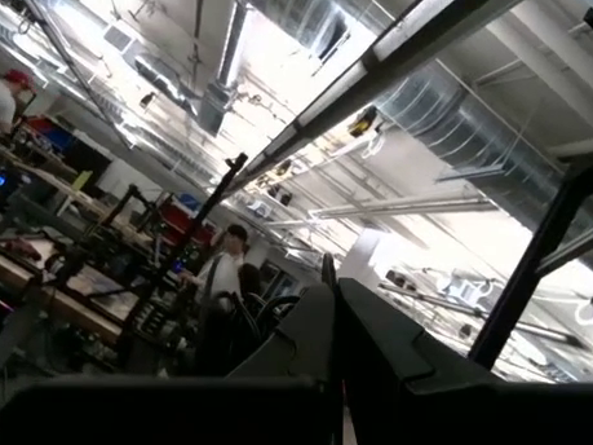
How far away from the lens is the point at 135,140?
5.26 meters

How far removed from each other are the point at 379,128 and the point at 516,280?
10.676 feet

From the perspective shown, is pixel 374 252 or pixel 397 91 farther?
pixel 374 252

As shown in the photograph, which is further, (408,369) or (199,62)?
(199,62)

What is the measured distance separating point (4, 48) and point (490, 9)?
5.71 m

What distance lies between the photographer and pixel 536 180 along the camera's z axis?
2730 mm

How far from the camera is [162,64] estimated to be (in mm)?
5125

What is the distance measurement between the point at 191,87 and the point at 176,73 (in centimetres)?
24.5

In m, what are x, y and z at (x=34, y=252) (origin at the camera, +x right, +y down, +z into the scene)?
(-1.354, 0.158, 2.129)

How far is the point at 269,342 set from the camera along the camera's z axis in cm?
7.0

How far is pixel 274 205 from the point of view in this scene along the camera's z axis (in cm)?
542.1

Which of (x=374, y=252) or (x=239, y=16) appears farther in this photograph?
(x=374, y=252)

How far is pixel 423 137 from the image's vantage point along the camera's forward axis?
9.267 feet

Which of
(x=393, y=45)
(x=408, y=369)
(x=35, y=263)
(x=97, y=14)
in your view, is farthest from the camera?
(x=97, y=14)

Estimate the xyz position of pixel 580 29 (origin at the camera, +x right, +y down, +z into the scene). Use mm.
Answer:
(1348, -916, 1983)

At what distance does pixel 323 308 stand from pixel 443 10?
1541 millimetres

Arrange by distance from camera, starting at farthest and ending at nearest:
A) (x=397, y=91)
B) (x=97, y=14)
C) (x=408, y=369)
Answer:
(x=97, y=14)
(x=397, y=91)
(x=408, y=369)

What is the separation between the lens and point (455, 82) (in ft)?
8.52

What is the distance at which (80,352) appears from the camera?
2780 millimetres

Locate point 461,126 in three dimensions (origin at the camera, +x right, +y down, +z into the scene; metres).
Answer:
(1.039, -0.604, 2.636)

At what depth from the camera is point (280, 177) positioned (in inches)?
215.07

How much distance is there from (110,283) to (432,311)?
406.4 cm

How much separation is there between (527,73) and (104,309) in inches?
103.13
